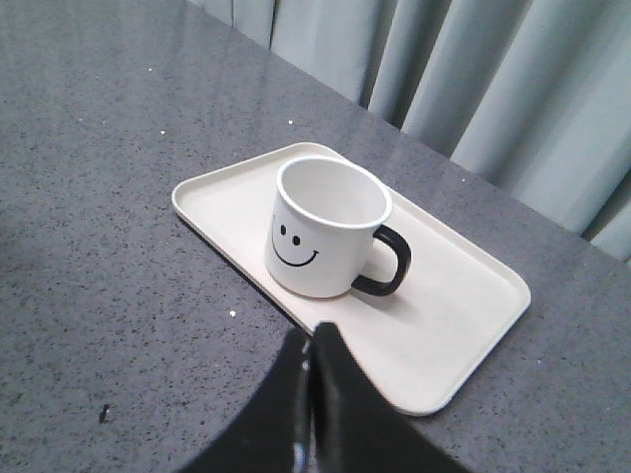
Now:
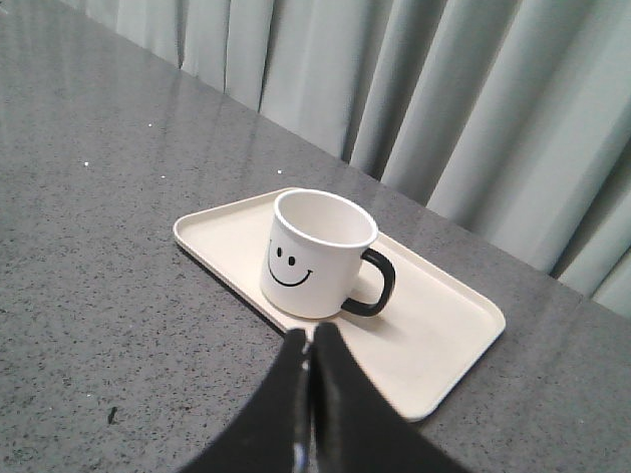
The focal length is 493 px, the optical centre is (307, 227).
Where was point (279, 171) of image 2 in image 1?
[290, 122]
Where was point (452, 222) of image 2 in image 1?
[478, 177]
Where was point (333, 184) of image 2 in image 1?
[348, 136]
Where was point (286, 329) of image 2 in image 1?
[290, 313]
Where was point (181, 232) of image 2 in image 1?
[180, 201]
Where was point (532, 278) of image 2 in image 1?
[562, 241]
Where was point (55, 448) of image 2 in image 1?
[44, 451]
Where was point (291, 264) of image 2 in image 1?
[296, 243]
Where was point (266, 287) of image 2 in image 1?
[270, 264]
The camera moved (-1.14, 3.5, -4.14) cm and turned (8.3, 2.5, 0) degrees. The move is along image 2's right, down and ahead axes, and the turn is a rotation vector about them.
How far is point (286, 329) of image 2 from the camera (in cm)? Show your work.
Match in image 1: (290, 313)
Lens distortion: small
With the camera's turn undone = (290, 313) rotated by (-8.3, -2.5, 0) degrees = (267, 389)
Disparity in y = 389 - 329 = 60 px
Pixels from centre = 389 - 227 = 162 px
Depth = (focal length × move down - pixels from centre × move ahead) / disparity = (493 × 3.5 - 162 × (-4.14)) / 60 = (1725.5 - (-670.68)) / 60 = 2396.18 / 60 = 39.9 cm
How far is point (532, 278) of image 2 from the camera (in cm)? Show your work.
Match in image 1: (562, 241)
Lens distortion: small
With the camera's turn undone = (562, 241) rotated by (-8.3, -2.5, 0) degrees = (539, 312)
Disparity in y = 312 - 278 = 34 px
Pixels from centre = 312 - 227 = 85 px
Depth = (focal length × move down - pixels from centre × move ahead) / disparity = (493 × 3.5 - 85 × (-4.14)) / 34 = (1725.5 - (-351.9)) / 34 = 2077.4 / 34 = 61.1 cm
